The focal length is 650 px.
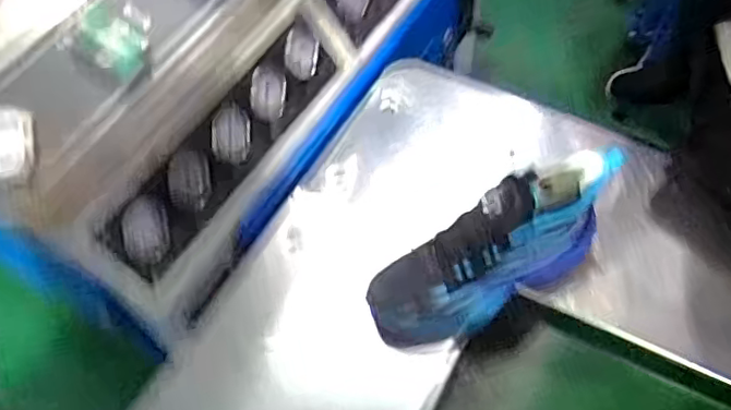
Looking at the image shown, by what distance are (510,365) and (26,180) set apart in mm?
466

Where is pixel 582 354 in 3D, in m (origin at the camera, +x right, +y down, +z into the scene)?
(0.219, 0.152, 0.654)

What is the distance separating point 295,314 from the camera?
660 mm

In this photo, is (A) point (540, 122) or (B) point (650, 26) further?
(B) point (650, 26)

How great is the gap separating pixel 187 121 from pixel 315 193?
0.559 feet

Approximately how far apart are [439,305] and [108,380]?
0.968 m

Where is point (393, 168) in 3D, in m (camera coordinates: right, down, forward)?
(0.034, -0.044, 0.787)

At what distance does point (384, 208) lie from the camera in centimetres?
76.7

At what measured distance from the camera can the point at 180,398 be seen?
595 mm

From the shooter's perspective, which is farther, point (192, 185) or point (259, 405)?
point (192, 185)

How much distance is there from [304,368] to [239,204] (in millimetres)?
260

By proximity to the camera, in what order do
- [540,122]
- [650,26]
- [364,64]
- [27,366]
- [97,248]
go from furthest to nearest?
1. [650,26]
2. [27,366]
3. [364,64]
4. [540,122]
5. [97,248]

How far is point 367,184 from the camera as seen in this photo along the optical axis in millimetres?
775

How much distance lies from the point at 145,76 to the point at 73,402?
99.9cm

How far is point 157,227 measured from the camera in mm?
750

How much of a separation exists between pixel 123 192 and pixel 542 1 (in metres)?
1.670

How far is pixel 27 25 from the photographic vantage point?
52.0cm

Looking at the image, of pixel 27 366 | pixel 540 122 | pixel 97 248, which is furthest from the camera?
pixel 27 366

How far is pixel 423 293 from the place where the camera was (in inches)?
24.16

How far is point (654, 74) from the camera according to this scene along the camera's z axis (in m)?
1.391

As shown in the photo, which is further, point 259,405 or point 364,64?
point 364,64

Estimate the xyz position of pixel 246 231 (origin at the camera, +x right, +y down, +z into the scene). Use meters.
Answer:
(-0.152, 0.034, 0.822)

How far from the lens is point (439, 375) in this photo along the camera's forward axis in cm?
62.2
